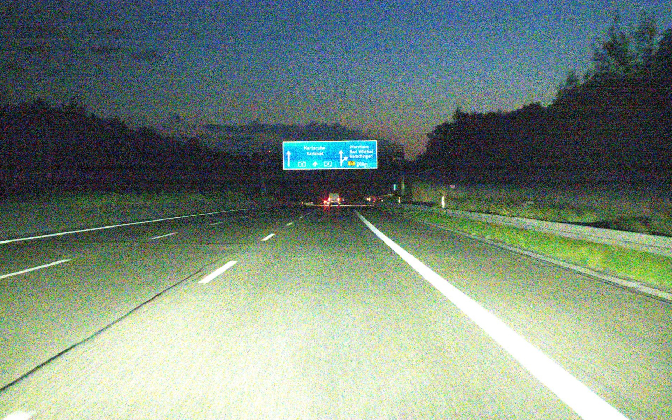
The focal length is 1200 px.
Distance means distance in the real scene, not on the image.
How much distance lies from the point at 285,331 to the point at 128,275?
864 cm

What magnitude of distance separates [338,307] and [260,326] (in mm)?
2327

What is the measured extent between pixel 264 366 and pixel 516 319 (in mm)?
4912

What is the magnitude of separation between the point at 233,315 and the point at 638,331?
15.6 feet

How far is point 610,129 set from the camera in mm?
36033

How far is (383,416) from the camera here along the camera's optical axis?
8180 mm

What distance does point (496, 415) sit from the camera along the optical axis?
27.1 ft

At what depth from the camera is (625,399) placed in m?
8.90

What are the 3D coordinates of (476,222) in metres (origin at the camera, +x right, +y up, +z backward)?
(5.44, -0.64, -45.71)

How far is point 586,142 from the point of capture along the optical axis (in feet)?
130

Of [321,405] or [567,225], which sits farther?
[567,225]

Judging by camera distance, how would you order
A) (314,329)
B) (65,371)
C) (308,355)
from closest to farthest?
(65,371)
(308,355)
(314,329)

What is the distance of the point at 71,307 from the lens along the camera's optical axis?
15.3 metres

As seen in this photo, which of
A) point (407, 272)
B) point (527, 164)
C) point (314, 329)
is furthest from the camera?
point (527, 164)

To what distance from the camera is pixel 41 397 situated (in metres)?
8.67

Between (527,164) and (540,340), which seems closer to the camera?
(540,340)

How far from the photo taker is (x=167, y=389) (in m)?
9.21

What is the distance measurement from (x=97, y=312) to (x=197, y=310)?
1.23m

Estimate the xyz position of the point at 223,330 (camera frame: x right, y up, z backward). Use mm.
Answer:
(-1193, -1346, -13019)

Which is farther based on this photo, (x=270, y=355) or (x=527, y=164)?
(x=527, y=164)

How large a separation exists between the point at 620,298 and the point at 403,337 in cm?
613

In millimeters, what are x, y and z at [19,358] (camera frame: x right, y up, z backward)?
(-2817, -1355, -10733)

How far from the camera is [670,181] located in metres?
29.6
